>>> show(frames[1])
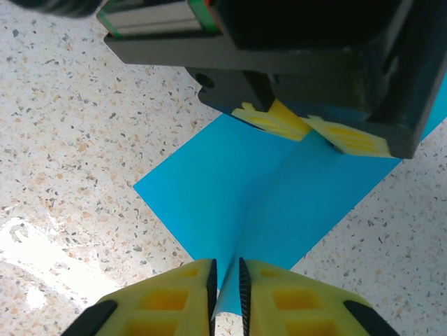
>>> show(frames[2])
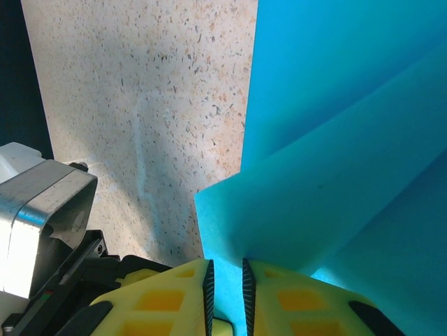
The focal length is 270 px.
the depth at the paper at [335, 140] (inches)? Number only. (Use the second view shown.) 2.8
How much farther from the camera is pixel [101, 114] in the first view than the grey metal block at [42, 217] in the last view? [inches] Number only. 2.5
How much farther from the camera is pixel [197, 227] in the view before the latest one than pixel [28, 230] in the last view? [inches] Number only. 2.4
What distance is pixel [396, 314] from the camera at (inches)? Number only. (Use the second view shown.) 3.1
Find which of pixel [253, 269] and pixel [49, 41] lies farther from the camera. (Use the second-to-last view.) pixel [49, 41]
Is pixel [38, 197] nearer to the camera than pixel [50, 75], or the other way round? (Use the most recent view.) pixel [38, 197]
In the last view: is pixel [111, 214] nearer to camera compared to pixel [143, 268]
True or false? false
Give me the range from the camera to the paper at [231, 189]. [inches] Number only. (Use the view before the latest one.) 6.4
